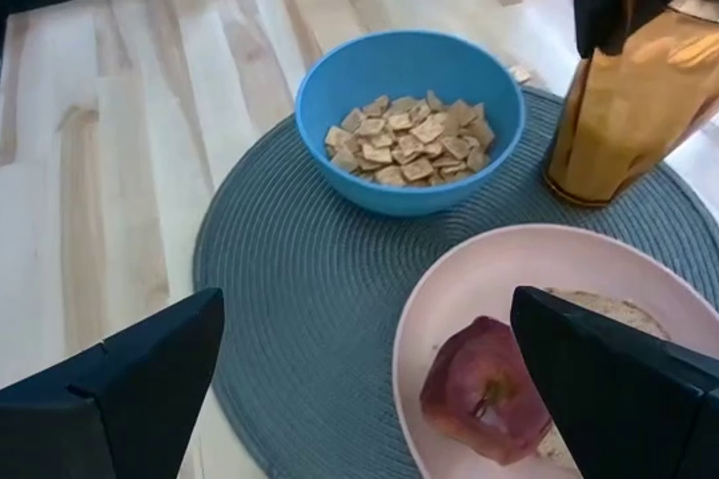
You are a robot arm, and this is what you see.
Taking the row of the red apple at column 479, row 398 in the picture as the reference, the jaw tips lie above it.
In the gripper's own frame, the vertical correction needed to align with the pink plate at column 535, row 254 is 6 cm down.
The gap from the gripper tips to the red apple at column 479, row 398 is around 11 cm.
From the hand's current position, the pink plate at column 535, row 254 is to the right.
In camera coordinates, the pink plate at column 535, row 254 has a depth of 29 cm.
